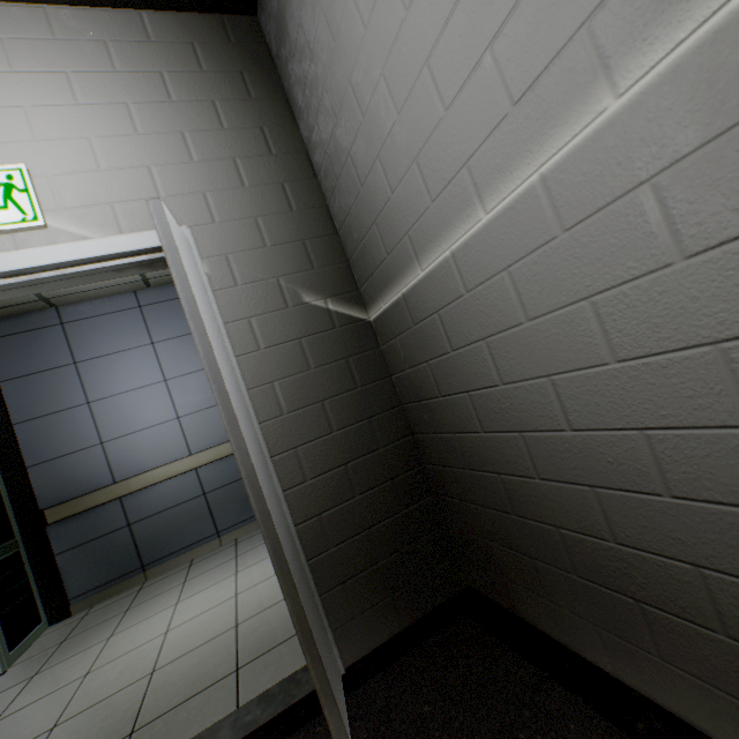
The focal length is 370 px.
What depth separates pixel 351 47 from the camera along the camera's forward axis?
141 centimetres

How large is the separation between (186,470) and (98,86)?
12.4ft

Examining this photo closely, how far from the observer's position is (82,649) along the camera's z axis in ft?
9.59

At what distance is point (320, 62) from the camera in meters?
1.65

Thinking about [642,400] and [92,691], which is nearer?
[642,400]

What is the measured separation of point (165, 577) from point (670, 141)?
504 centimetres

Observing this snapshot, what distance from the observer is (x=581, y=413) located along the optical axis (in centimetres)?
100

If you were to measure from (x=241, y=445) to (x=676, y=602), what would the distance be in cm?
133

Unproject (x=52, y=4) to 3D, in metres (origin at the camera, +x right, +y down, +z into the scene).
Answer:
(-1.49, -1.71, 1.73)

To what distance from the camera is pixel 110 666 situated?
97.8 inches

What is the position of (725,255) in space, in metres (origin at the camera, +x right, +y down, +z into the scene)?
(0.62, -0.20, 0.64)

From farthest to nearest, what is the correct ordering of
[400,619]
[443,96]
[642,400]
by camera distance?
1. [400,619]
2. [443,96]
3. [642,400]

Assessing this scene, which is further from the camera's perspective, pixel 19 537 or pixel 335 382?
pixel 19 537

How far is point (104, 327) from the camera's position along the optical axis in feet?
14.5

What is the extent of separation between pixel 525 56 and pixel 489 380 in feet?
2.90

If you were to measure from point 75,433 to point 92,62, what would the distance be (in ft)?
12.4

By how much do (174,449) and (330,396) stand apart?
136 inches

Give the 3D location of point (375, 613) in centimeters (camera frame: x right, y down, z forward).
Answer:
(3, 116, 176)

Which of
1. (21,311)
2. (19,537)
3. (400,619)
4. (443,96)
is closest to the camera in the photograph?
(443,96)

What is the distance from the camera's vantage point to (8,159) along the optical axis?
1.57 metres

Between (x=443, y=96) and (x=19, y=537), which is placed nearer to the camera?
(x=443, y=96)

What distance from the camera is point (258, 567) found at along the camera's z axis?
10.8ft

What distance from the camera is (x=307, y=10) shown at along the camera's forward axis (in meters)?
1.61
